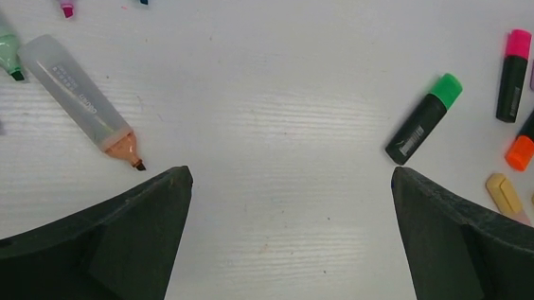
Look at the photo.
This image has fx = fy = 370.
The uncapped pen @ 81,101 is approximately 0.9 inches in width.
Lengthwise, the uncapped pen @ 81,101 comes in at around 4.0 inches.
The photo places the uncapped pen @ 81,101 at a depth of 9.1 inches.
